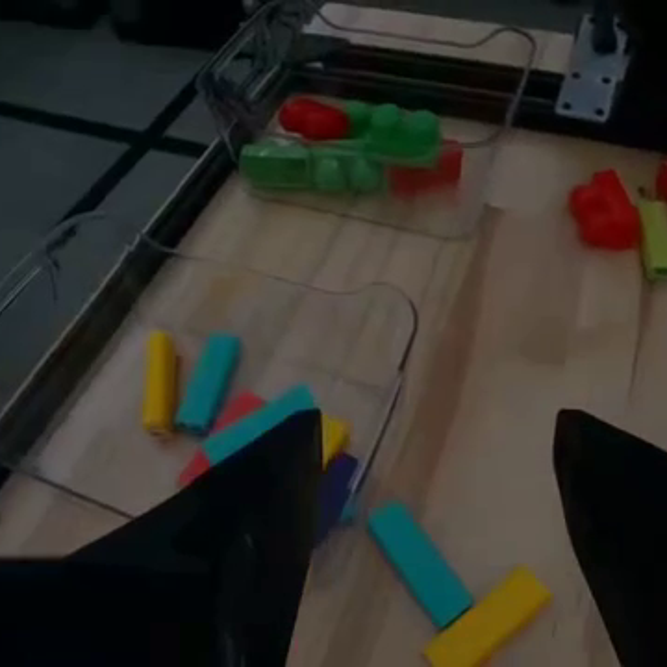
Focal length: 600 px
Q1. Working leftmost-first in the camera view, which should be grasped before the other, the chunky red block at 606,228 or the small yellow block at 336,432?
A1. the small yellow block

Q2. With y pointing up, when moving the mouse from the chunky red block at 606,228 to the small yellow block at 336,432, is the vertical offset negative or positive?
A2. negative

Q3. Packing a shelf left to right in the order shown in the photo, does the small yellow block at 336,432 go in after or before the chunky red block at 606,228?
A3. before

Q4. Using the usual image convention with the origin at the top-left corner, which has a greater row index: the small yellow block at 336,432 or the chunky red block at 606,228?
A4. the small yellow block

